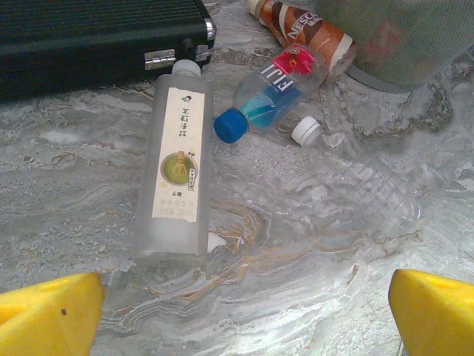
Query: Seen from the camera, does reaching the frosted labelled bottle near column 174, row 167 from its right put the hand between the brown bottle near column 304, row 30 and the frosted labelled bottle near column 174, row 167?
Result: yes
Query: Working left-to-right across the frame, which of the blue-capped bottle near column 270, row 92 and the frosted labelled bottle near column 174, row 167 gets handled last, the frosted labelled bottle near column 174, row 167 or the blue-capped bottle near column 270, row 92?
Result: the blue-capped bottle
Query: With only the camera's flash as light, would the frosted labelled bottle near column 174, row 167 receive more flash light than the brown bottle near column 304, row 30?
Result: yes
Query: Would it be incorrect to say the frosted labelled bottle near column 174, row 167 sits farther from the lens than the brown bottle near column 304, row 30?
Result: yes
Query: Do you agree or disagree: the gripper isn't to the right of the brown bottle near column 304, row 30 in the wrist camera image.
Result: agree
